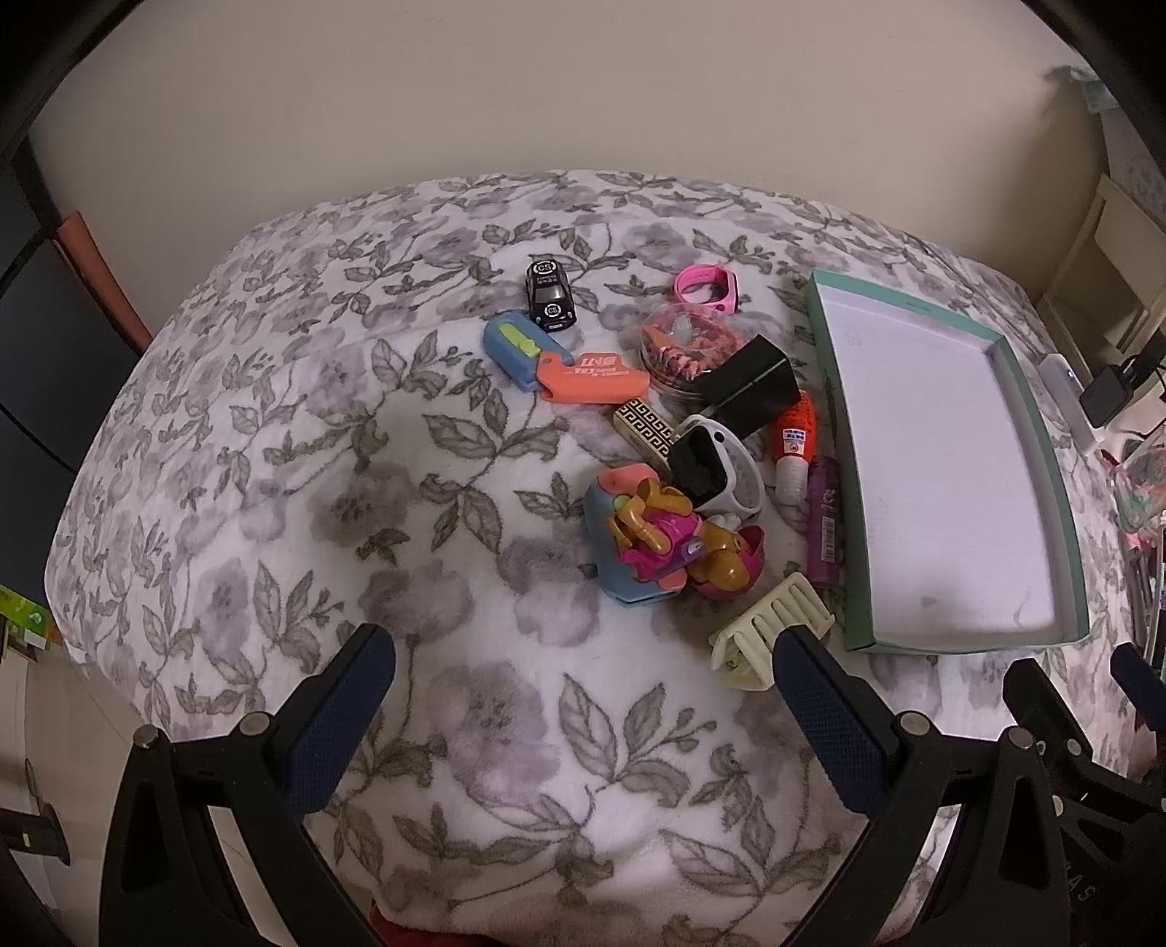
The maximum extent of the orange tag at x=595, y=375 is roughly 6.8 cm.
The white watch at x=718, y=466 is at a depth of 20.8 cm.
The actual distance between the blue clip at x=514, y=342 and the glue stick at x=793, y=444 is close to 19.3 cm.
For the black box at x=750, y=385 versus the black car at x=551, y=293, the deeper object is the black car.
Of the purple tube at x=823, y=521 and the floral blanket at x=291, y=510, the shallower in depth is the purple tube.
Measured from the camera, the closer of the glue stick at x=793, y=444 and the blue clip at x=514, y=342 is the glue stick.
